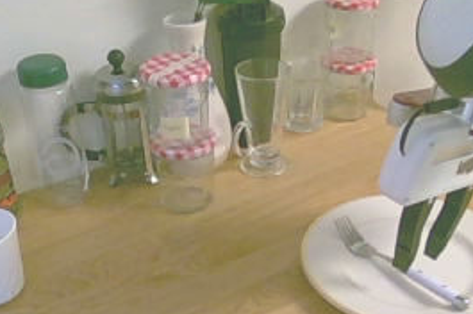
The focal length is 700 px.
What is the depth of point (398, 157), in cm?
62.8
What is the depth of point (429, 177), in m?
0.648
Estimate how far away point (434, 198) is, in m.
0.691
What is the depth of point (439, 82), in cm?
52.5
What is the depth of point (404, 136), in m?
0.613
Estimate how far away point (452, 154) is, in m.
0.659
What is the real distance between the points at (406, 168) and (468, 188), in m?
0.135
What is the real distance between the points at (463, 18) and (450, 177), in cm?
21.5
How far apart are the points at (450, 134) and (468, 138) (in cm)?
3.0
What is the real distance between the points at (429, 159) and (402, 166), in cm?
2.7
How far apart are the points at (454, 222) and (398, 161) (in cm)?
15.3
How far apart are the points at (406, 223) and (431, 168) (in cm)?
8.9
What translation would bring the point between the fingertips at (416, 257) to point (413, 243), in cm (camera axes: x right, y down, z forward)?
-1.4, -1.5, -4.2
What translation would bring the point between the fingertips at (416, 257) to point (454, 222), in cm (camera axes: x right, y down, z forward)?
3.7, -3.8, -1.4
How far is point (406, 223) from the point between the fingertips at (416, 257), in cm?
6.1
